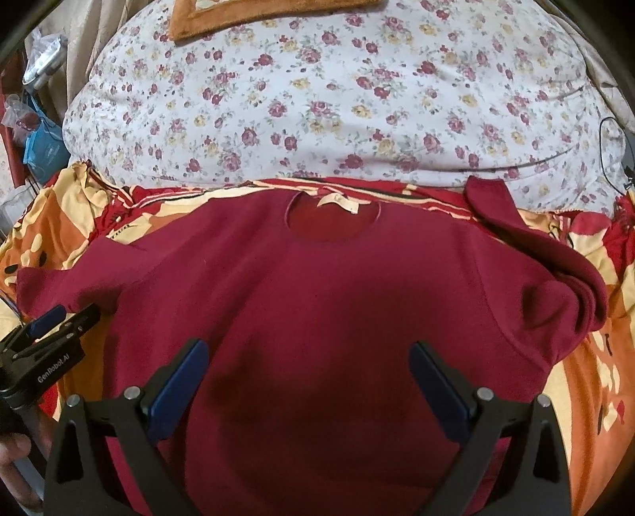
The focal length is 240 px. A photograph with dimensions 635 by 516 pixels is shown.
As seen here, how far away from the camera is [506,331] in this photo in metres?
0.135

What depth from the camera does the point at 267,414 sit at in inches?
4.90

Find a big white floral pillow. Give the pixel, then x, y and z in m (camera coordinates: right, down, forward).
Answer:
(337, 103), at (0.043, -0.234, 0.280)

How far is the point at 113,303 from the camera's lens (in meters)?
0.178

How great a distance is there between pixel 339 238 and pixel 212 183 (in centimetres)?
25.8

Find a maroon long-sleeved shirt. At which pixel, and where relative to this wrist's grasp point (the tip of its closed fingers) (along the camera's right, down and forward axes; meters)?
(317, 293), offset (0.007, -0.019, 0.058)

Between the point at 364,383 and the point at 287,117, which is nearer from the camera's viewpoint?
the point at 364,383

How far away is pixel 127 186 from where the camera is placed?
399 mm

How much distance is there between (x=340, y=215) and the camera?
0.268m

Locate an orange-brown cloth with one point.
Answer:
(237, 15)

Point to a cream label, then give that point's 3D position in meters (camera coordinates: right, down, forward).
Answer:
(347, 206), at (0.047, -0.077, 0.276)

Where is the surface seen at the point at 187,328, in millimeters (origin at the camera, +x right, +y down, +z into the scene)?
(-88, 42, 160)

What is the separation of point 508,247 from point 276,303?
0.244 m

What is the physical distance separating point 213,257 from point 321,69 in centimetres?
31.8

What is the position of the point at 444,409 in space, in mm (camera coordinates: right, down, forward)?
(51, 51, 70)

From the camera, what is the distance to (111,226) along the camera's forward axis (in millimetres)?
352

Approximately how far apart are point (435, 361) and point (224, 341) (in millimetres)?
134

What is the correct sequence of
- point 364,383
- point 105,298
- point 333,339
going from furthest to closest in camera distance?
point 105,298 > point 333,339 > point 364,383

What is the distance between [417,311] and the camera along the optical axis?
16.6cm

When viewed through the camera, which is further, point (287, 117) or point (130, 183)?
point (130, 183)

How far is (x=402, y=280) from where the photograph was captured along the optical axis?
188mm
